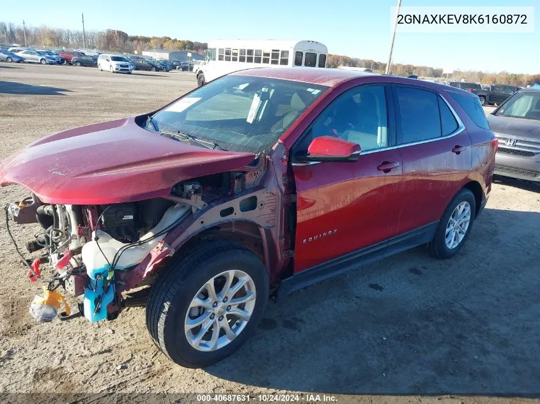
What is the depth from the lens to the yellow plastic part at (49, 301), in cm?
241.8
